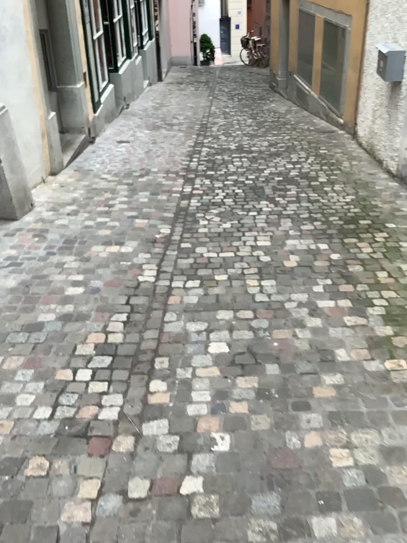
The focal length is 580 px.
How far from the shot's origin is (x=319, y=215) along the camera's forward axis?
4645 millimetres

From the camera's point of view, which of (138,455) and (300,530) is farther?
(138,455)

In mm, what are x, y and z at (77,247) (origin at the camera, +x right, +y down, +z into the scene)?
(-885, -171, 4080)

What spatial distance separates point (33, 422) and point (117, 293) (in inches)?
46.4

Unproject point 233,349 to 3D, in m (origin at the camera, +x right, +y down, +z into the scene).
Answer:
(0.15, 0.38, 2.86)

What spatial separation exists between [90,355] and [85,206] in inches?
88.5

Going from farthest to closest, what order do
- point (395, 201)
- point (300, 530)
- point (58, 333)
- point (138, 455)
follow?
point (395, 201)
point (58, 333)
point (138, 455)
point (300, 530)

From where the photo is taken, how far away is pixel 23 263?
12.6 ft

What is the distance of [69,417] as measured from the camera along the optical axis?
2.43 metres

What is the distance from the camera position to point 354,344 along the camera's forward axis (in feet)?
9.31

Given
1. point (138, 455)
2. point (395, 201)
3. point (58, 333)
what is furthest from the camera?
point (395, 201)

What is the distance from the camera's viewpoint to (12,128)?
4.60 m

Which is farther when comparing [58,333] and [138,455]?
[58,333]

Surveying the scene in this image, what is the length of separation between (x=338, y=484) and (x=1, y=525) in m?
1.13

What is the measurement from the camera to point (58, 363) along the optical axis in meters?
2.78

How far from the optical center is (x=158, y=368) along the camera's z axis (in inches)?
108

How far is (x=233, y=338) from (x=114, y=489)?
1.07m

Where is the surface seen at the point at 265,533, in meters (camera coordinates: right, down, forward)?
(0.20, 0.82, 1.88)

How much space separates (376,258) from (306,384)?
5.03 feet

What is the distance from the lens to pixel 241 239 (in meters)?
4.20

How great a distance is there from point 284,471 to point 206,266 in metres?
1.85

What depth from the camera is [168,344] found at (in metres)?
2.94
